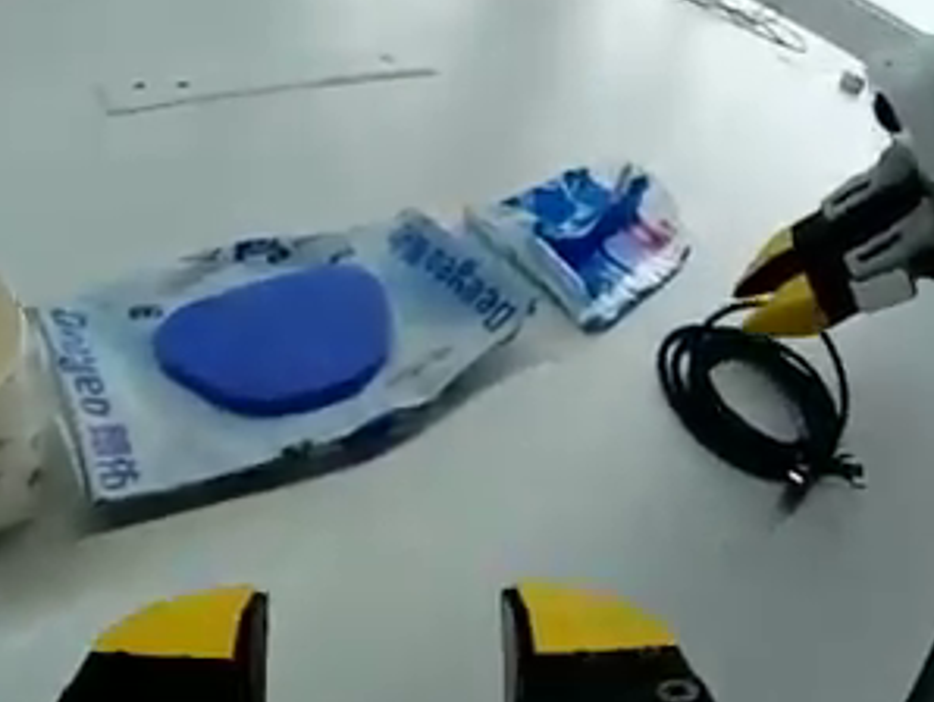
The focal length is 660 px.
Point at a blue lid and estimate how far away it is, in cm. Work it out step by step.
Pixel: (274, 340)
Edge pixels: (163, 375), (391, 318)
Apparent size = √((391 − 163)² + (375 − 318)²) = 235 px
Physical size ≈ 10.3 cm
Distance from the camera = focal length × physical size ÷ apparent size = 660 × 10.3 ÷ 235 = 28.9 cm
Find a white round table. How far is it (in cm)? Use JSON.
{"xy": [148, 26], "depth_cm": 57.5}
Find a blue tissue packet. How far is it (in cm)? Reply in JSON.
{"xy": [587, 239], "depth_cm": 36.5}
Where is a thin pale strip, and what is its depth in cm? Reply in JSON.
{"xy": [271, 89], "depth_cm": 49.2}
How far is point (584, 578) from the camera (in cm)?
22.4
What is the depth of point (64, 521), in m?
0.21
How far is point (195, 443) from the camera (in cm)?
23.5
